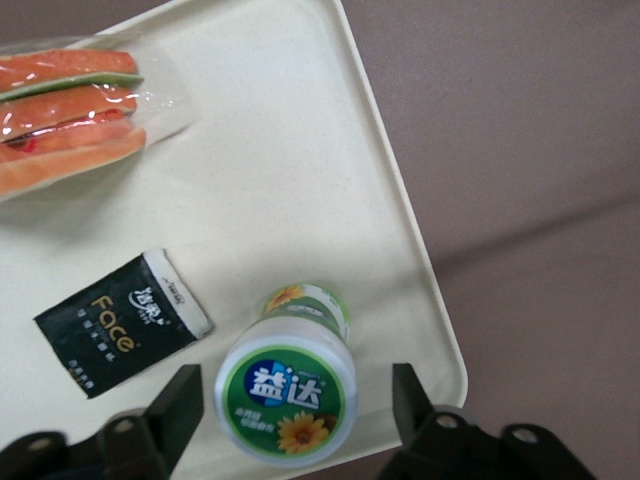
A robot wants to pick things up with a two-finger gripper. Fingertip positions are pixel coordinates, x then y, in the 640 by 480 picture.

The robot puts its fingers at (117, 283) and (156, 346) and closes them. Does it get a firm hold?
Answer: No

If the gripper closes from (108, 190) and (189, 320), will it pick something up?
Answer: No

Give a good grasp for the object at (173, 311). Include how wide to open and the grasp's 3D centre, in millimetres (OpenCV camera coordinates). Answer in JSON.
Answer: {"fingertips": [[97, 261], [169, 371]], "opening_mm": 75, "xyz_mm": [-109, 44, 219]}

